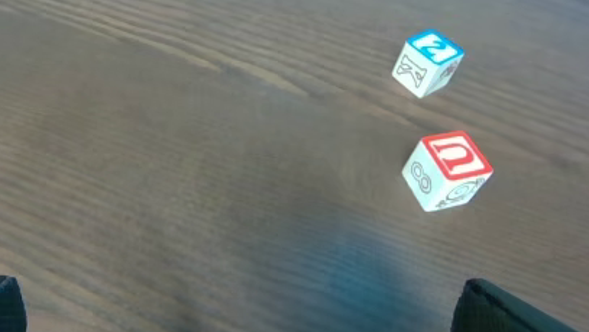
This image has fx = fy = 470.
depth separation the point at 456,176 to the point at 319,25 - 11.2 centimetres
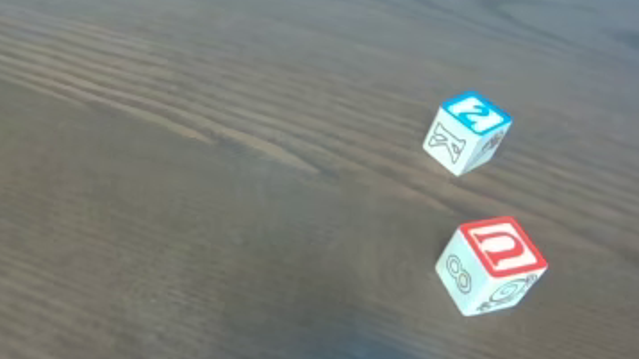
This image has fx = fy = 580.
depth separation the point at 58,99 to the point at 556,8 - 20.0 centimetres
